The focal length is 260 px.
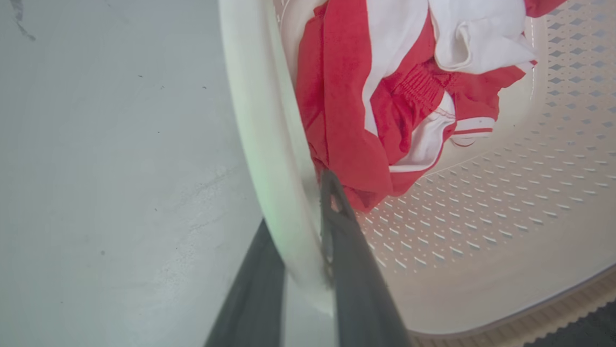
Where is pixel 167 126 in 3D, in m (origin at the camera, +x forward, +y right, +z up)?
(0.243, -0.129, 0.044)

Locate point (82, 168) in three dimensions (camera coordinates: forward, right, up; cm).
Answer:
(24.6, -21.0, 0.4)

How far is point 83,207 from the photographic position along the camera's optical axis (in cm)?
25.5

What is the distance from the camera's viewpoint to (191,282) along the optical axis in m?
0.288

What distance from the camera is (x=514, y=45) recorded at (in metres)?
0.193

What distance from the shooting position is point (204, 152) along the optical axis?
0.254m

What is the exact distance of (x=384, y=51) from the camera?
0.556ft

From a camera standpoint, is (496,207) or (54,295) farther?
(54,295)

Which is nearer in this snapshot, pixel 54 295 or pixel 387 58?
pixel 387 58

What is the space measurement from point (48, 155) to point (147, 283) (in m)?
0.156

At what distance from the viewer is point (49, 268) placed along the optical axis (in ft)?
0.882

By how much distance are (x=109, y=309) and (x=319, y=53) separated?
338 millimetres

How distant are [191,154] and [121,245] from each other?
0.120 m

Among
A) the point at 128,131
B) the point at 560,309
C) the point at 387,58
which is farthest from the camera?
the point at 128,131

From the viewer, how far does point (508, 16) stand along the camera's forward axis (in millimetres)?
180

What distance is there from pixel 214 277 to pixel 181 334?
8.5cm

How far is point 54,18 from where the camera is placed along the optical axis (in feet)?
0.685

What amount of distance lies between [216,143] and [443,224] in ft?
0.688

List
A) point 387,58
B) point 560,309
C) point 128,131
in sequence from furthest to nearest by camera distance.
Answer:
point 128,131 > point 387,58 > point 560,309

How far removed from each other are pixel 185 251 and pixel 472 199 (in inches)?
10.90

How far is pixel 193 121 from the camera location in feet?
0.801

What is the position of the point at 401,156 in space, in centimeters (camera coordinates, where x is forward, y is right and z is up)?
(21.2, 7.6, 1.4)

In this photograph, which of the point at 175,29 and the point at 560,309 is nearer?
the point at 560,309
